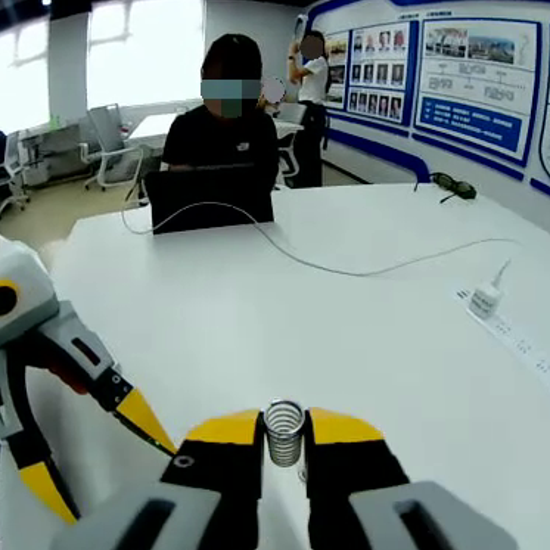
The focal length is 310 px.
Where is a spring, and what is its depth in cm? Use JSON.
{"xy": [285, 416], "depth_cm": 11.4}
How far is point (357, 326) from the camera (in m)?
0.347
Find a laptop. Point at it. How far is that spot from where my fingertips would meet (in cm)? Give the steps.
Where the fingertips would meet: at (294, 406), depth: about 12.5 cm
Laptop: at (236, 186), depth: about 52.4 cm
Ahead = object depth - fingertip depth = 52.4 - 12.5 = 39.9 cm
Right of the fingertips: about -8.9 cm
Down from the fingertips: about -19.8 cm
Distance = sqrt(ahead^2 + right^2 + down^2) = sqrt(39.9^2 + (-8.9)^2 + (-19.8)^2) = 45.4 cm
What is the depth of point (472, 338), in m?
0.327
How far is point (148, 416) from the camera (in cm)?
16.0
